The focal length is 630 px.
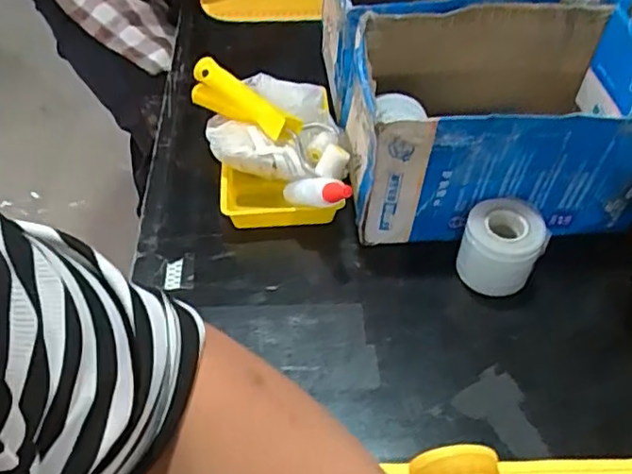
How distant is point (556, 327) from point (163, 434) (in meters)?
0.38

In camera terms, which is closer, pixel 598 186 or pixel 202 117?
pixel 598 186

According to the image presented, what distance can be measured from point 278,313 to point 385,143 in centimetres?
17.7

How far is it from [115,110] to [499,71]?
0.52 meters

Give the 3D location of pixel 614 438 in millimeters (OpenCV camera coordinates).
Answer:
(229, 154, 482)

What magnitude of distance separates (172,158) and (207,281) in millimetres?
168

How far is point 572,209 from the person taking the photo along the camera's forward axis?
0.59m

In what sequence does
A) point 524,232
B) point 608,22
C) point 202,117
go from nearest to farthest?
point 524,232, point 608,22, point 202,117

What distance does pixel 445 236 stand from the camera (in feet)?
2.00

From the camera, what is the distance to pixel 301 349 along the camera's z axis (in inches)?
21.24

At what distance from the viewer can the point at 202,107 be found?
69.1cm

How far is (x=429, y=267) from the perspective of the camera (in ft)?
1.94

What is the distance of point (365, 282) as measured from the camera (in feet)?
1.92

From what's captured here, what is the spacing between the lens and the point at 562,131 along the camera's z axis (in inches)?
20.03

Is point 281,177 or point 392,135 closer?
point 392,135

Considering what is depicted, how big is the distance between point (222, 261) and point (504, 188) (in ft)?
0.88

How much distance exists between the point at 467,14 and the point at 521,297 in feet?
0.90

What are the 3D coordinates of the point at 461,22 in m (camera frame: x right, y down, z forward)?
(0.139, -0.205, 0.601)

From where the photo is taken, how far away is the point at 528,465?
0.47 m

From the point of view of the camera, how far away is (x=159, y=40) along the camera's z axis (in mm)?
863

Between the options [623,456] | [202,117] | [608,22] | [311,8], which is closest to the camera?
[623,456]

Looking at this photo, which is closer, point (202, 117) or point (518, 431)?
point (518, 431)

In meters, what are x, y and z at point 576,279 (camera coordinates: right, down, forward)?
(0.245, 0.040, 0.591)
